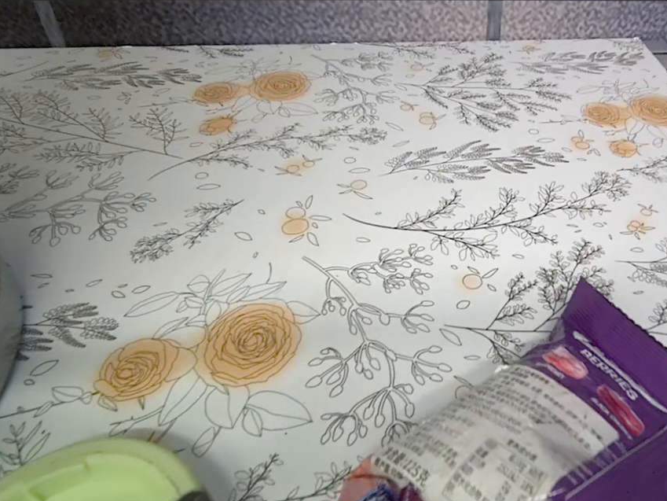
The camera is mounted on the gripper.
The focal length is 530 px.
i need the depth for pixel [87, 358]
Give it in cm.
about 24.1 cm
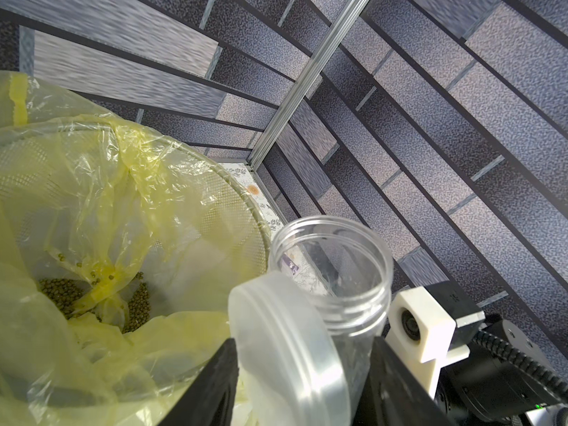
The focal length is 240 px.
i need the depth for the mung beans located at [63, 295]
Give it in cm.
about 29.7 cm
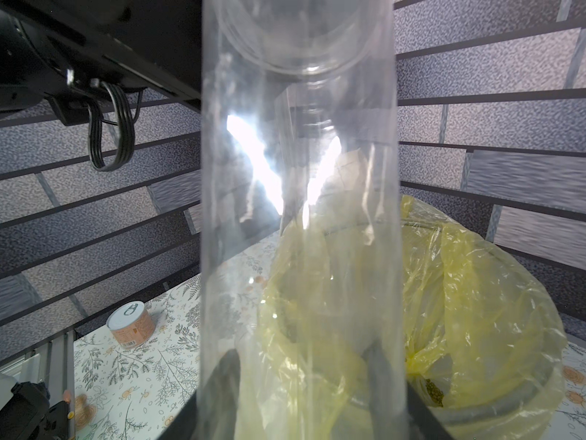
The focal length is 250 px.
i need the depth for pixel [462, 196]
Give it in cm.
about 53.1 cm
